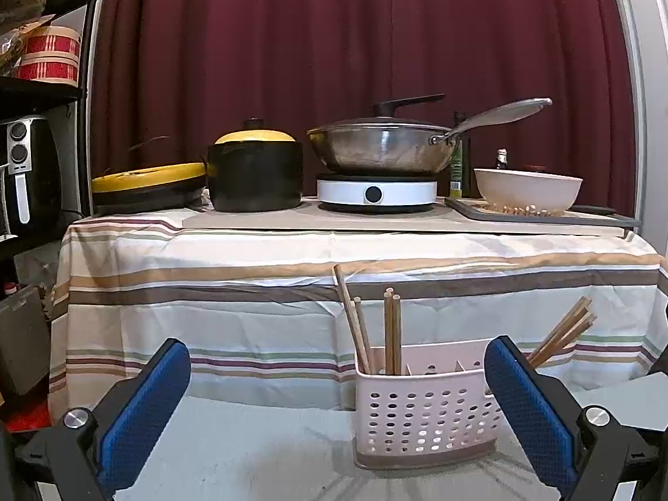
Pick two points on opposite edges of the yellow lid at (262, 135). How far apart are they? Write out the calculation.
Actual size: about 14.2 cm
Opposite edges: (221, 136), (288, 135)
Apparent size = sqrt((288 - 221)^2 + (136 - 135)^2) = 67 px
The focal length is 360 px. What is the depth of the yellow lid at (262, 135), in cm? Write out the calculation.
Distance from the camera = focal length * actual size / apparent size = 360 * 14.2 / 67 = 76.3 cm
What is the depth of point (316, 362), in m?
0.581
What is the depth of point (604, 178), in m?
0.825
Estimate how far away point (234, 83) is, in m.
1.005
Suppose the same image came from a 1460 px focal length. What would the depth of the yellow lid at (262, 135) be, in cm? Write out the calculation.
Distance from the camera = focal length * actual size / apparent size = 1460 * 14.2 / 67 = 309.4 cm
